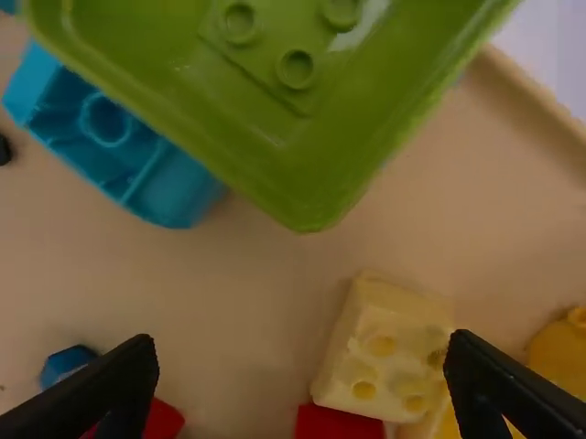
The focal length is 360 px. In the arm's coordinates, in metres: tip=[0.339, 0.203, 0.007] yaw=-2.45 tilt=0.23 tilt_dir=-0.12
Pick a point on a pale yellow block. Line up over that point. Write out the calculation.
Pale yellow block: pixel (381, 369)
Spot straight below the gripper: (317, 293)
Error right in the picture ≈ 0.022 m
Error up in the picture ≈ -0.016 m
Picture right, in the arm's axes = (cos(yaw), sin(yaw)) = (cos(-2.45), sin(-2.45)) = (-0.770, -0.638)
Picture up, in the arm's axes = (-sin(yaw), cos(yaw)) = (0.638, -0.770)
Move = error right · picture right + error up · picture up = 0.022 · (-0.770, -0.638) + (-0.016) · (0.638, -0.770) = (-0.027, -0.002) m
Target = tip + move = (0.339, 0.203) + (-0.027, -0.002) = (0.312, 0.201) m
Length of the move = √((-0.027)² + (-0.002)²) = 0.027 m
Lined up to begin with (within 0.02 m)? 0.027 ≥ 0.02, so no
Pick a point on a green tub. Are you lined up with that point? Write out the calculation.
Green tub: pixel (291, 96)
Spot straight below the gripper: (317, 293)
Error right in the picture ≈ -0.003 m
Error up in the picture ≈ 0.065 m
Picture right, in the arm's axes = (cos(yaw), sin(yaw)) = (cos(-2.45), sin(-2.45)) = (-0.770, -0.638)
Picture up, in the arm's axes = (-sin(yaw), cos(yaw)) = (0.638, -0.770)
Move = error right · picture right + error up · picture up = -0.003 · (-0.770, -0.638) + 0.065 · (0.638, -0.770) = (0.044, -0.048) m
Target = tip + move = (0.339, 0.203) + (0.044, -0.048) = (0.383, 0.155) m
Length of the move = √(0.044² + (-0.048)²) = 0.065 m
Lined up (within 0.02 m)? 0.065 ≥ 0.02, so no
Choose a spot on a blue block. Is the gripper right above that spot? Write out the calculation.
Blue block: pixel (133, 164)
Spot straight below the gripper: (317, 293)
Error right in the picture ≈ -0.047 m
Error up in the picture ≈ 0.048 m
Picture right, in the arm's axes = (cos(yaw), sin(yaw)) = (cos(-2.45), sin(-2.45)) = (-0.770, -0.638)
Picture up, in the arm's axes = (-sin(yaw), cos(yaw)) = (0.638, -0.770)
Move = error right · picture right + error up · picture up = -0.047 · (-0.770, -0.638) + 0.048 · (0.638, -0.770) = (0.067, -0.007) m
Target = tip + move = (0.339, 0.203) + (0.067, -0.007) = (0.406, 0.196) m
Length of the move = √(0.067² + (-0.007)²) = 0.067 m
Lined up (within 0.02 m)? 0.067 ≥ 0.02, so no
